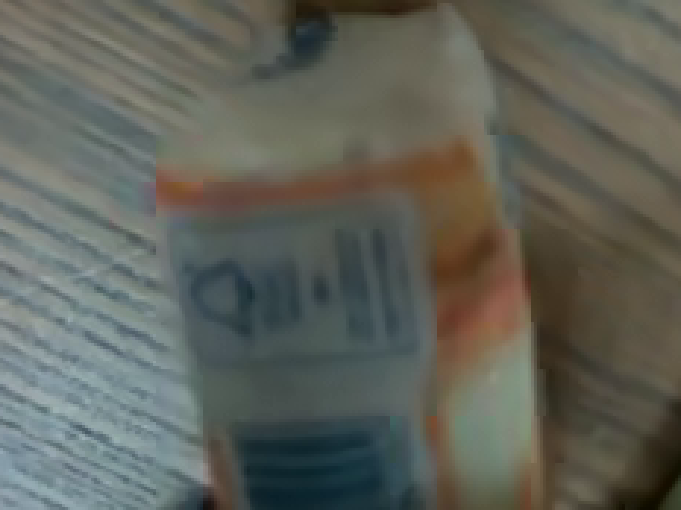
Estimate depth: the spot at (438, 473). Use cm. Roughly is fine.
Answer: approximately 7 cm
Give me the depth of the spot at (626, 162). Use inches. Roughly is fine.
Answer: approximately 4 in
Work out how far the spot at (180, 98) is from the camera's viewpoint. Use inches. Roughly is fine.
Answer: approximately 5 in
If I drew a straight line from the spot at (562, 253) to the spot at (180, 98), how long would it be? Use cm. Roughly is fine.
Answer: approximately 5 cm
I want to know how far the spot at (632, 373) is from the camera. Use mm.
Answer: approximately 125 mm
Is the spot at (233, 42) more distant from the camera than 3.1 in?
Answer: yes
